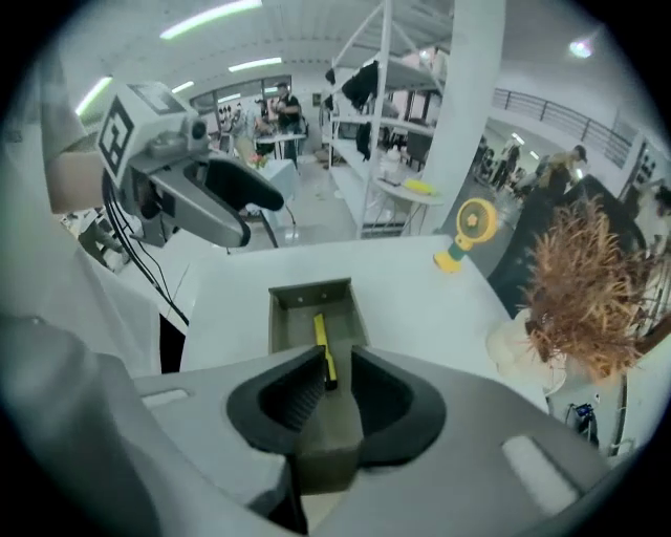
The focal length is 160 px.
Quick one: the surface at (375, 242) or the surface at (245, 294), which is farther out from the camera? surface at (375, 242)
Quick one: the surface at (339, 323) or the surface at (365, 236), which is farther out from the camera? surface at (365, 236)
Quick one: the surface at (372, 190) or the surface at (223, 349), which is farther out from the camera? surface at (372, 190)
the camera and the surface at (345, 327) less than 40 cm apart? Yes.
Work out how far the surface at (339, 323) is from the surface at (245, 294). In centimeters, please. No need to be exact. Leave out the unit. 16
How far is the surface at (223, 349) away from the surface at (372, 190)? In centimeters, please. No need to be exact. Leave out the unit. 177
